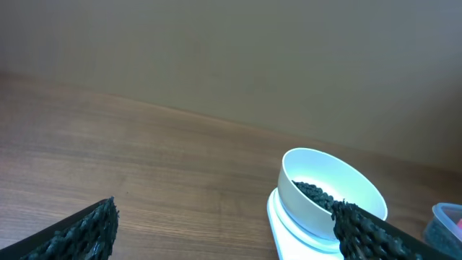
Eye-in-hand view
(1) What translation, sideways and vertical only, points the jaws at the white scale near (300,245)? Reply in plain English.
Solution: Needs 10.0 cm right and 22.6 cm down to point at the white scale.
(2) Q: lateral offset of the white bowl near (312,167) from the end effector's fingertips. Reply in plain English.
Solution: Should be 15.1 cm right.
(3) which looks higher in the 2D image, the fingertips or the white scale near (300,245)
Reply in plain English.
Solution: In the 2D image, the fingertips appear higher than the white scale near (300,245).
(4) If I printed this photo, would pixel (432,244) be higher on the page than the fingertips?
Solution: No.
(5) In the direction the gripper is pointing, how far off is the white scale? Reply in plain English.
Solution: The white scale: 15.9 cm.
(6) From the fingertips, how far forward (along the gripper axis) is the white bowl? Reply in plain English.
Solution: Estimated 29.3 cm.
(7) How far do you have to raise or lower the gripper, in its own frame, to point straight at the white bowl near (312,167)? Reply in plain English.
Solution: The gripper's vertical error to the white bowl near (312,167), expressed in its own frame, is 18.2 cm down.
